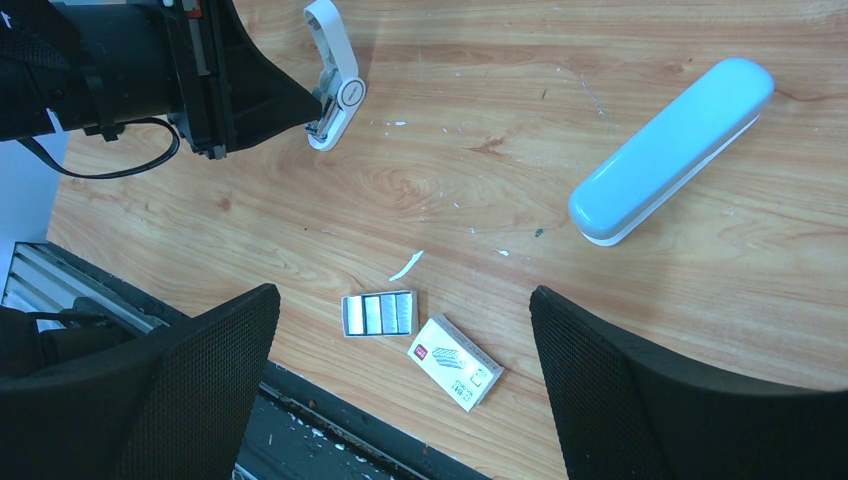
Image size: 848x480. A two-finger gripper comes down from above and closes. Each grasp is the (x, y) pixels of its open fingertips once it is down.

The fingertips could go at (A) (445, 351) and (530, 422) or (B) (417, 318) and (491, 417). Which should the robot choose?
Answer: B

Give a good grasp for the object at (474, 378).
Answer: [[436, 391], [480, 326]]

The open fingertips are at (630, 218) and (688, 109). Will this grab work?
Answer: No

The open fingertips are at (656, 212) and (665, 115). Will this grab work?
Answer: No

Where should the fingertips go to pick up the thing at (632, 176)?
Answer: [[623, 132], [702, 197]]

